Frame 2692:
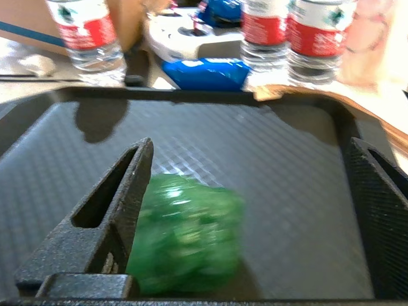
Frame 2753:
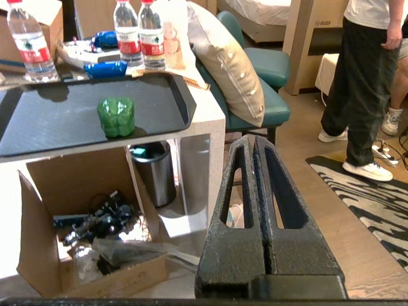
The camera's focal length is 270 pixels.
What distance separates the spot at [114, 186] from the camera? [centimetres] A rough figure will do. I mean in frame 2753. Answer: 140
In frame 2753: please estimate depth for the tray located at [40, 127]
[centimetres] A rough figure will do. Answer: 62
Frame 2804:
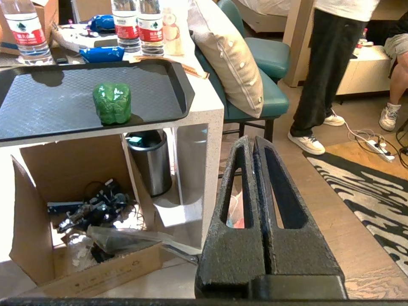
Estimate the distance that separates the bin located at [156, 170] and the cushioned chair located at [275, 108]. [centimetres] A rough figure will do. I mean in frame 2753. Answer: 63
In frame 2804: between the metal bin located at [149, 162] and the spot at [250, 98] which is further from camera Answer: metal bin located at [149, 162]
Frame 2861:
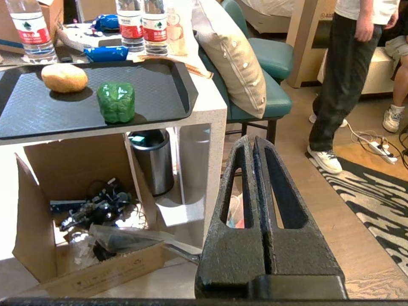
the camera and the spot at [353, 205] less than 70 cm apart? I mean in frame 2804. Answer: No
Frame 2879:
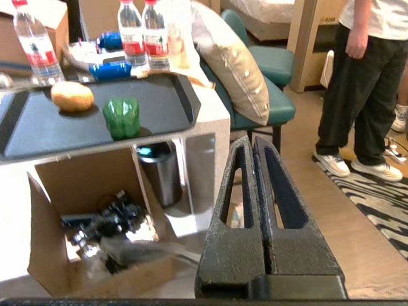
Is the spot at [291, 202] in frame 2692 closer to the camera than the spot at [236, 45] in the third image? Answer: Yes
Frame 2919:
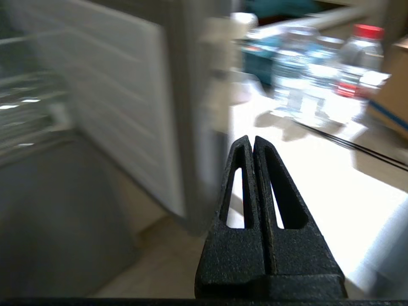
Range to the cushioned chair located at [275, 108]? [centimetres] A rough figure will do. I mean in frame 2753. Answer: 118
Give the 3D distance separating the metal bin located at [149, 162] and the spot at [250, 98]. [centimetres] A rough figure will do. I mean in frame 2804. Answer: 58
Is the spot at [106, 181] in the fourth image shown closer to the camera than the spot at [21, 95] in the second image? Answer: No
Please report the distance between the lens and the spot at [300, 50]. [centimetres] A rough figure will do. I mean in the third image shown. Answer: 230
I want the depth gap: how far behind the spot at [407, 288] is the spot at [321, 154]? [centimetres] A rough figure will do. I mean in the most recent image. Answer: 19
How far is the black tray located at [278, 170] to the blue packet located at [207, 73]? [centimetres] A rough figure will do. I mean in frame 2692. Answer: 16
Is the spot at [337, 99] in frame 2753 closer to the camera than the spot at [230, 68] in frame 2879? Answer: No
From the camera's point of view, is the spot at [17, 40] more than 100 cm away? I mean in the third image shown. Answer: No
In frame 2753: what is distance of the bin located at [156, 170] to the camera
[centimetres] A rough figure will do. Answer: 135
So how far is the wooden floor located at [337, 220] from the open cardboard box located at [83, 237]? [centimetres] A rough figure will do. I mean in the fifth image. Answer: 127
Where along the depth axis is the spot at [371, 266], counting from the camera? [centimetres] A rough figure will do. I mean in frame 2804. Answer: 124
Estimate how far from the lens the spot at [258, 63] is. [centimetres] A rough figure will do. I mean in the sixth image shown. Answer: 75
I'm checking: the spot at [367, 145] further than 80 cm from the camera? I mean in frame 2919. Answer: No
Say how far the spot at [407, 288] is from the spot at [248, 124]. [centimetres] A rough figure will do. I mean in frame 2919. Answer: 40
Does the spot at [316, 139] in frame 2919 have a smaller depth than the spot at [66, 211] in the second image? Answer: Yes
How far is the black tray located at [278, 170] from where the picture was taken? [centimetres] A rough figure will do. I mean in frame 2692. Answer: 27
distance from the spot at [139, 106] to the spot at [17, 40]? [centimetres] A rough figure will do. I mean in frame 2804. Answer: 36
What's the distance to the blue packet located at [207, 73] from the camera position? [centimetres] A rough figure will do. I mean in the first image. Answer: 35
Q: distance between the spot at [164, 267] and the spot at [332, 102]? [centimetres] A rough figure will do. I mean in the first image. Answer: 27
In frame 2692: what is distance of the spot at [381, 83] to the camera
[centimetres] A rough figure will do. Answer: 33
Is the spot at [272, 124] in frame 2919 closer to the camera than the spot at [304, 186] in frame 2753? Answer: Yes
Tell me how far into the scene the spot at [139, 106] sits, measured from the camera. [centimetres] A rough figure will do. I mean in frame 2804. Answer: 63
